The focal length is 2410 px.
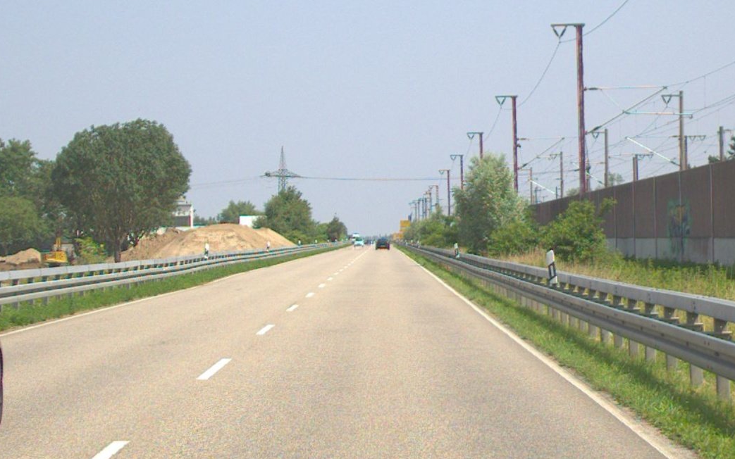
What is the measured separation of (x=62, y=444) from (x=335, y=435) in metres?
2.19

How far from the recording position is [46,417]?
19616 millimetres

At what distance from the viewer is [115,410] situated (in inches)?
811

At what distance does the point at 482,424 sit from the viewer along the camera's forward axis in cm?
1922

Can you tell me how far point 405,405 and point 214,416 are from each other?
2388 mm

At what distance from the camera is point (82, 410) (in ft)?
67.5

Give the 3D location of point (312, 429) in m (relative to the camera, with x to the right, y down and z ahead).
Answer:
(-0.43, 1.55, 18.79)

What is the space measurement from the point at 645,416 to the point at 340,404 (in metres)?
2.93

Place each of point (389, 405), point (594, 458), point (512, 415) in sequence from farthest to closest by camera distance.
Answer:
1. point (389, 405)
2. point (512, 415)
3. point (594, 458)

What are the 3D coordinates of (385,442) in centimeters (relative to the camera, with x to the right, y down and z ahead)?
(13, 155, 1766)

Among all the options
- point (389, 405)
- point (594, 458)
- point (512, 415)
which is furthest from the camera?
point (389, 405)

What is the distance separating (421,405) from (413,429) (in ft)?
8.58

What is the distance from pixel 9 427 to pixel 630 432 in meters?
4.80

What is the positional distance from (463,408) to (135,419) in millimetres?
3071

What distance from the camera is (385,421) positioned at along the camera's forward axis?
19609mm

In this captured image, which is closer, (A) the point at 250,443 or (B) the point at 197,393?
(A) the point at 250,443

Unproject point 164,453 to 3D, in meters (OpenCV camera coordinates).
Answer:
(-1.40, 1.53, 16.61)

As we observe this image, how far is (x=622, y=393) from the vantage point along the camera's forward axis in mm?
23169

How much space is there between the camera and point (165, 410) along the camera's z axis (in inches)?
811

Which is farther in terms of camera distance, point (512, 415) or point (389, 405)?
point (389, 405)

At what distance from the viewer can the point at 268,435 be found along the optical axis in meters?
18.2

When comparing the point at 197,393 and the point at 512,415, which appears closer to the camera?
the point at 512,415

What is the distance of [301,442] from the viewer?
57.4 ft
